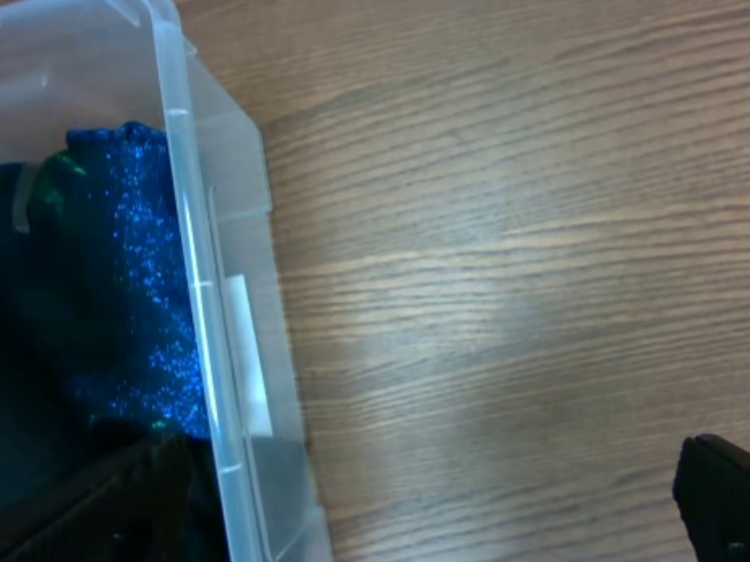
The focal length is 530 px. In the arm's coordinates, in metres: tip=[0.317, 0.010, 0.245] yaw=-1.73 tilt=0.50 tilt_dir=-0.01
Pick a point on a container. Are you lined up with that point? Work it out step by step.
Container: at (75, 59)
Spot straight below the gripper: (467, 348)
Offset right in the image ~ -0.210 m
Offset up in the image ~ 0.162 m
Image right, in the arm's axes = (cos(yaw), sin(yaw)) = (cos(-1.73), sin(-1.73)) = (-0.159, -0.987)
Image up, in the arm's axes = (-sin(yaw), cos(yaw)) = (0.987, -0.159)
Move = offset right * image right + offset up * image up = -0.210 * (-0.159, -0.987) + 0.162 * (0.987, -0.159) = (0.193, 0.182) m
Goal = tip + move = (0.317, 0.010) + (0.193, 0.182) = (0.510, 0.192) m
Distance to move = sqrt(0.193**2 + 0.182**2) = 0.265 m
Lined up (within 0.02 m)? 0.265 >= 0.02, so no
